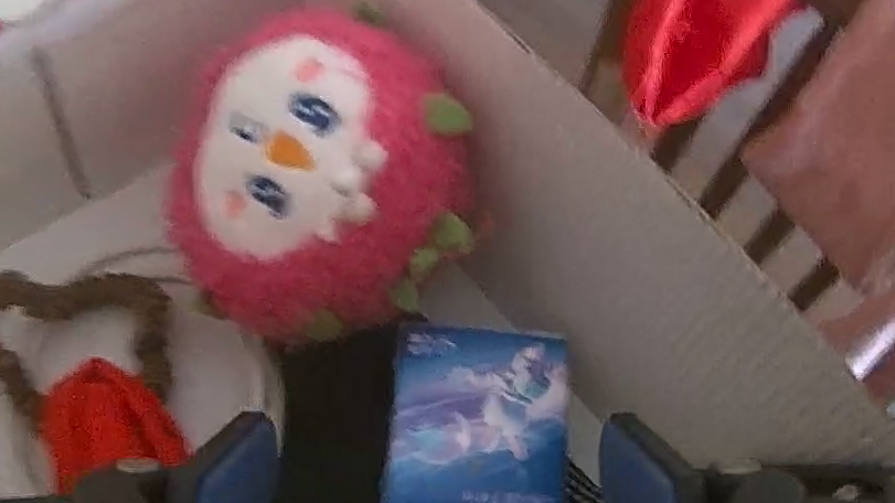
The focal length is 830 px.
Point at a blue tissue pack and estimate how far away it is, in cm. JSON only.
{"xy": [470, 448], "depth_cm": 22.6}
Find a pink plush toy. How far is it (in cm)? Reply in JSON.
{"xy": [318, 181], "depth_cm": 21.5}
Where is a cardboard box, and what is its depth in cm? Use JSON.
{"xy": [693, 247], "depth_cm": 19.8}
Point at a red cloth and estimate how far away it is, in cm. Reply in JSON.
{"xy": [108, 426], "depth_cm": 20.7}
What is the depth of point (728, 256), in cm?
19.0
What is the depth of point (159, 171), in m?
0.304
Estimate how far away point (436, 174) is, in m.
0.225
